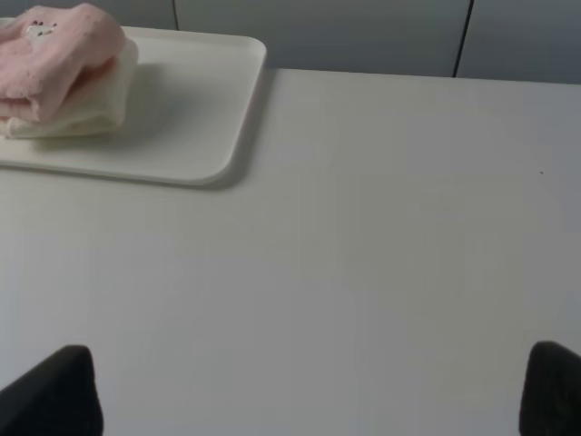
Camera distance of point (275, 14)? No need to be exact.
69 cm.

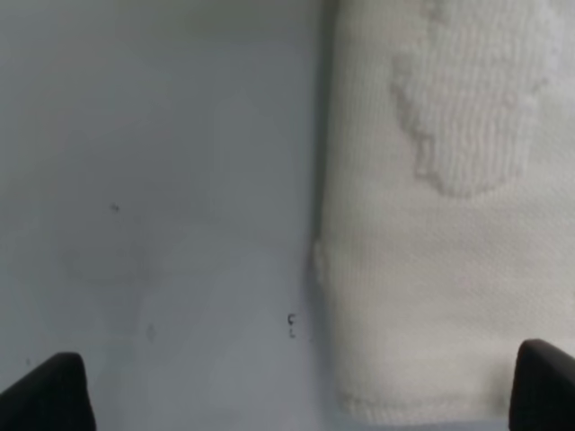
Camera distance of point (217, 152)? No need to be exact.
13 cm.

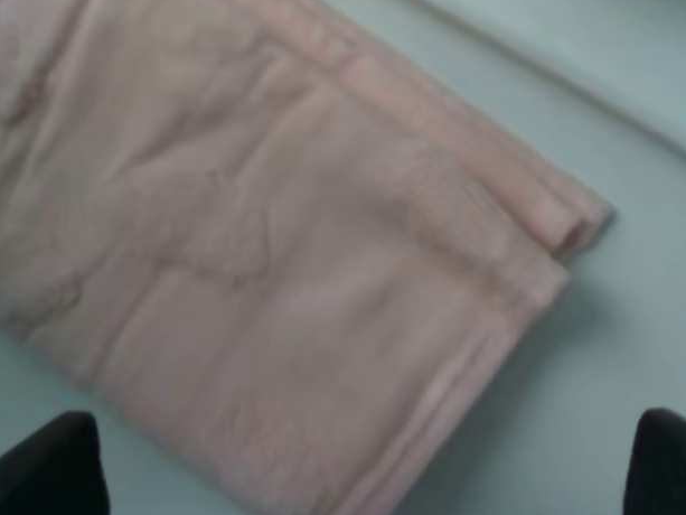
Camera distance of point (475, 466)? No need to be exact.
20 cm.

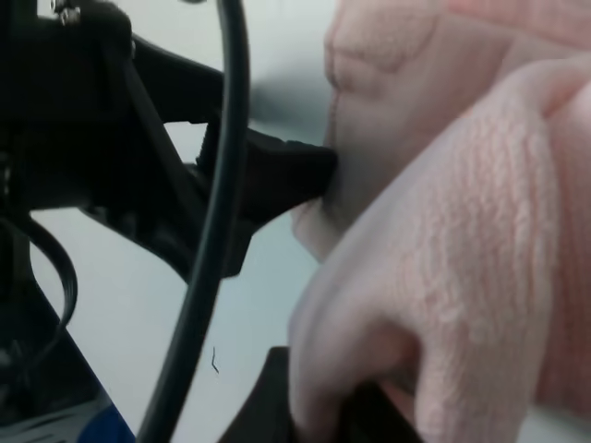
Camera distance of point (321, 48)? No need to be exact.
22 cm.

